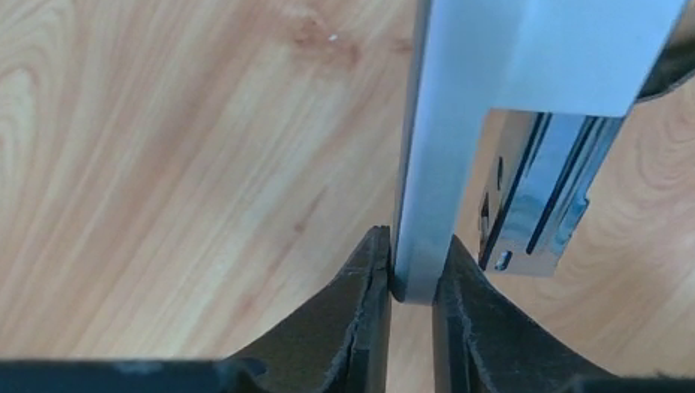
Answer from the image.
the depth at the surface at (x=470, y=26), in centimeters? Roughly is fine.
7 centimeters.
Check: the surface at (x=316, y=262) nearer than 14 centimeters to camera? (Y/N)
N.
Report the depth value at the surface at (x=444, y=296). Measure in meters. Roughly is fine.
0.10 meters.
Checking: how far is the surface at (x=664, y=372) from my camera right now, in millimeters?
212 millimeters.
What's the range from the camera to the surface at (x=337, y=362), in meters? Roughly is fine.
0.08 meters.
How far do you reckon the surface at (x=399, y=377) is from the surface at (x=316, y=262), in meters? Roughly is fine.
0.05 meters.
